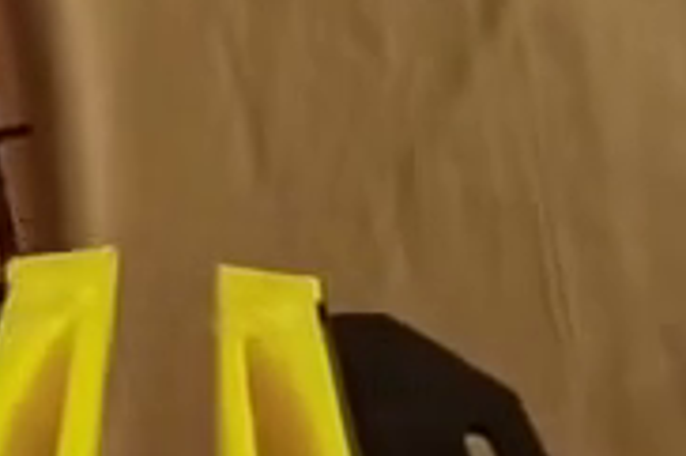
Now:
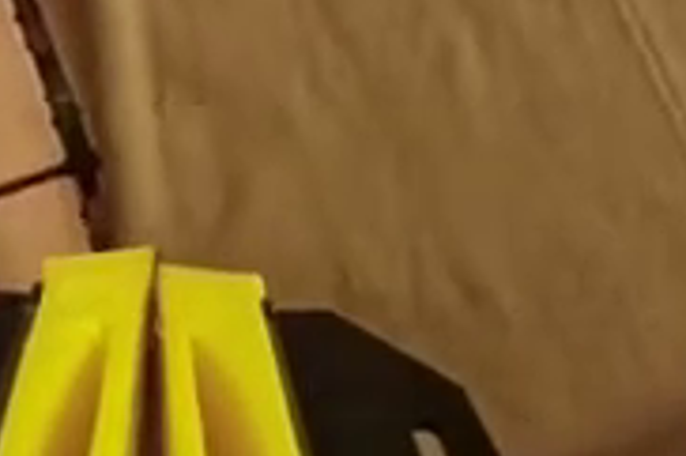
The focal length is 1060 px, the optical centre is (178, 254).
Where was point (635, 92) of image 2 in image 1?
[533, 320]
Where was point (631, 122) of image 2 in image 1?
[523, 348]
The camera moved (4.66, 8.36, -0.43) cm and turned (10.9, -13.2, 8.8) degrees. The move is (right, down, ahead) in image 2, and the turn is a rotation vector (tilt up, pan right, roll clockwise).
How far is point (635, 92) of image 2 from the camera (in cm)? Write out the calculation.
Match in image 1: (533, 320)
Lens distortion: too large to triangulate
Depth ~ 23.4 cm
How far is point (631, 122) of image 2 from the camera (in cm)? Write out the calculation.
Match in image 1: (523, 348)
Lens distortion: too large to triangulate
Depth ~ 23.3 cm
